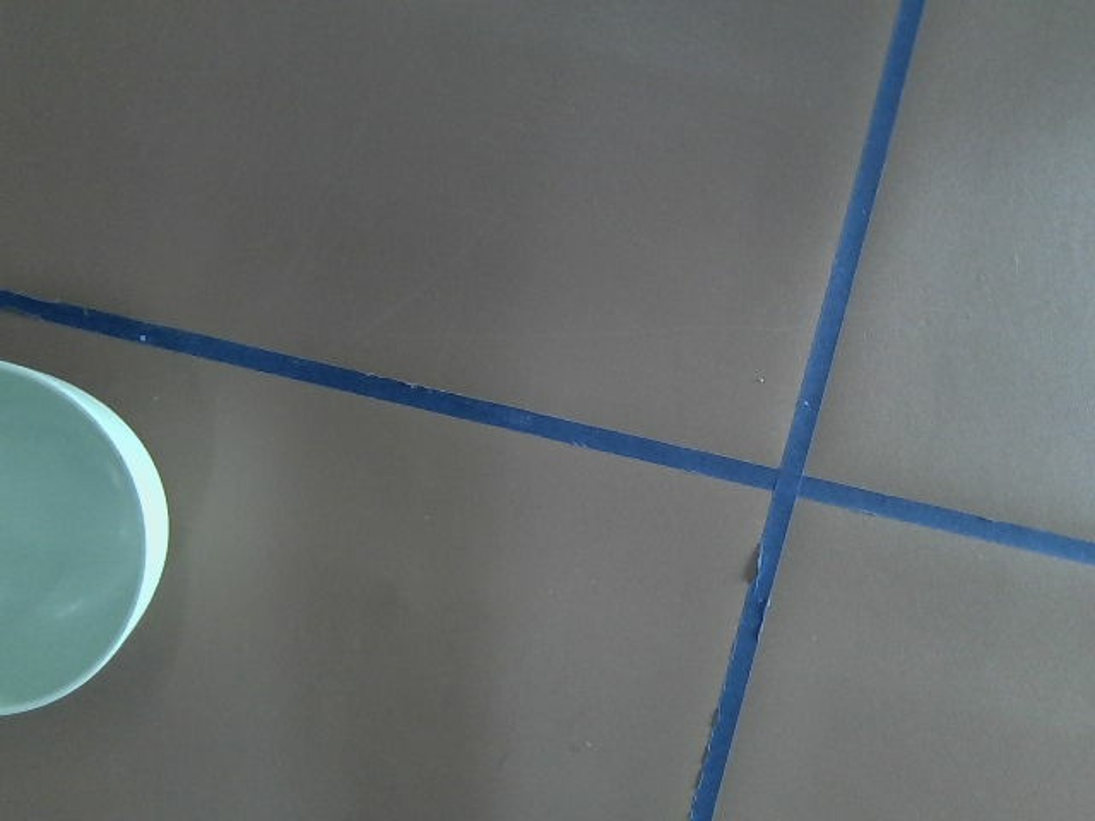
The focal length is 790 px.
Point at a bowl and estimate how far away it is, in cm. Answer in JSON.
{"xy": [81, 488], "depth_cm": 33.6}
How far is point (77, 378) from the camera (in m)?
0.344
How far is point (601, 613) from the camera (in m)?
0.348
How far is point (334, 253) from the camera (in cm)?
33.9
